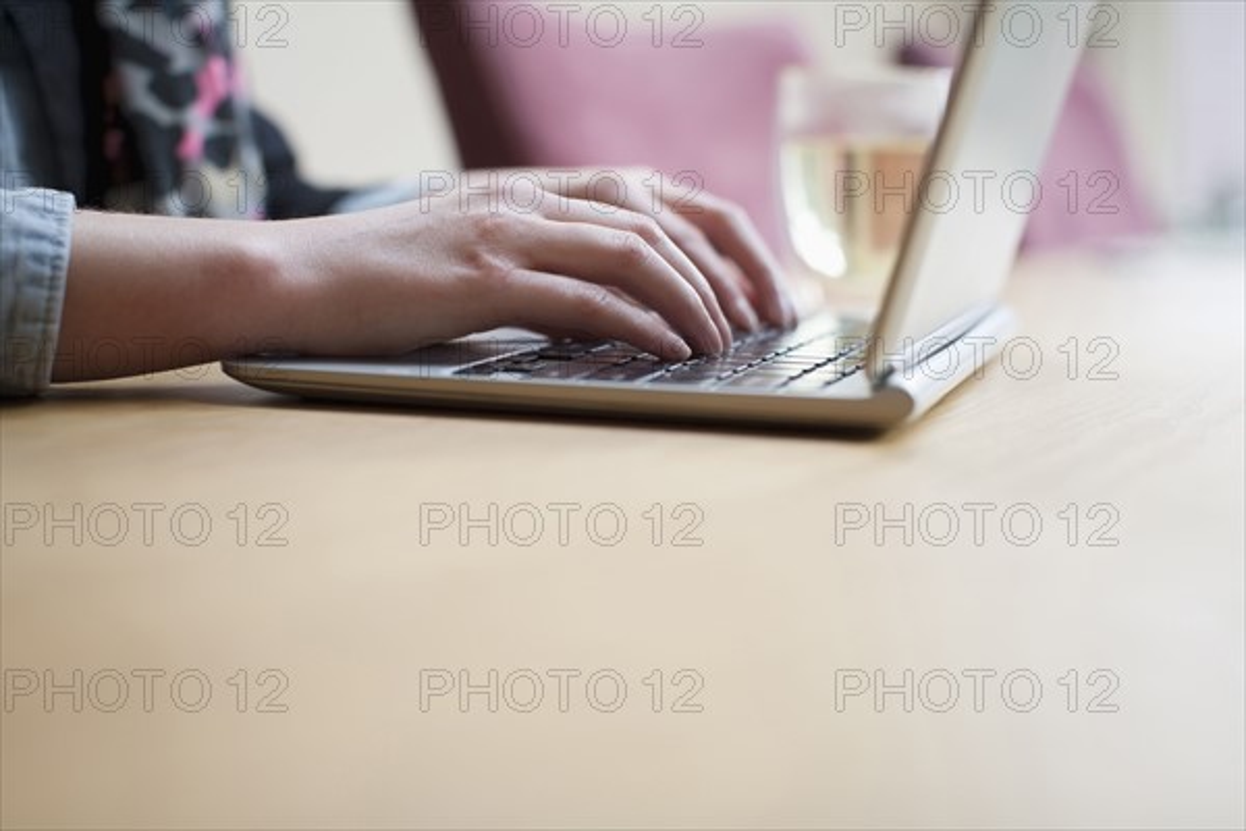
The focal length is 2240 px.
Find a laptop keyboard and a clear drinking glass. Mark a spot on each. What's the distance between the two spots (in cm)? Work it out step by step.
Laptop keyboard: at (696, 372), depth: about 62.3 cm
Clear drinking glass: at (854, 167), depth: about 103.6 cm
Difference across the image: about 13.4 cm
Depth difference = 103.6 - 62.3 = 41.3 cm
Straight-line distance = sqrt(difference across the image^2 + depth difference^2) = sqrt(13.4^2 + 41.3^2) = 43.4 cm
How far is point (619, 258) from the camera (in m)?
0.663
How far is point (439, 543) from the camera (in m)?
0.485
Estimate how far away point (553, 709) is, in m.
0.430
